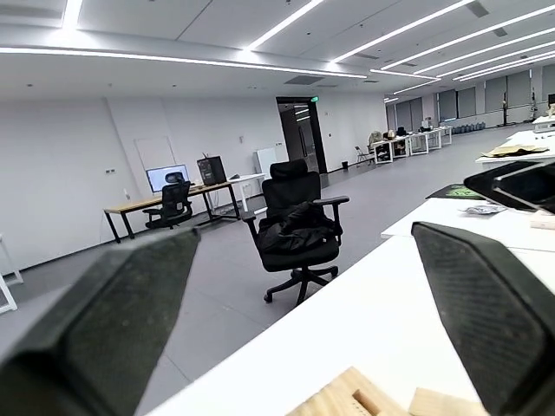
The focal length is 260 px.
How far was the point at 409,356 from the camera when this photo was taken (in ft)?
1.193

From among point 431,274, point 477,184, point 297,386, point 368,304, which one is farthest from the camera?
point 368,304

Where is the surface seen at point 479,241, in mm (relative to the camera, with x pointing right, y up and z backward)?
(48, -5, -66)

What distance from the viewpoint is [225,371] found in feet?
1.244

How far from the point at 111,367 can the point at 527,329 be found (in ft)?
0.266

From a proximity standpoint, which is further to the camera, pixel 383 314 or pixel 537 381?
pixel 383 314

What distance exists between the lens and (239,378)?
36.5 centimetres

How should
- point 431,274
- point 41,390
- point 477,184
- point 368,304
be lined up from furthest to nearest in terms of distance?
point 368,304 > point 477,184 > point 431,274 > point 41,390

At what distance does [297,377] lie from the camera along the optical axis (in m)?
0.354

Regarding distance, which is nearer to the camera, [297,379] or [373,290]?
[297,379]

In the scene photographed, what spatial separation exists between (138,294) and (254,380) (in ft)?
1.179

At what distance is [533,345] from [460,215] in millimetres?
865

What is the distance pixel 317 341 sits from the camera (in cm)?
41.4

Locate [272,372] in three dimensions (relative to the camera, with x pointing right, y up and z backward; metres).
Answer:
(-0.020, -0.211, -0.368)

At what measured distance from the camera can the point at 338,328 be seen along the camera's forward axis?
17.15 inches

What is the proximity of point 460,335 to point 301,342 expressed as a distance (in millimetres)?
383

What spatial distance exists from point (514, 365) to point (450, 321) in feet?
0.078

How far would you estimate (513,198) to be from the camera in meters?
0.200

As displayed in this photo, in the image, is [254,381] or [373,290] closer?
[254,381]

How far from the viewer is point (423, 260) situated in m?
0.089

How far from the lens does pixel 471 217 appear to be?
0.749m

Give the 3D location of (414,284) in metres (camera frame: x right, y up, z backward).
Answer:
(0.251, -0.125, -0.522)

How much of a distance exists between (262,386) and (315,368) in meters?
0.075
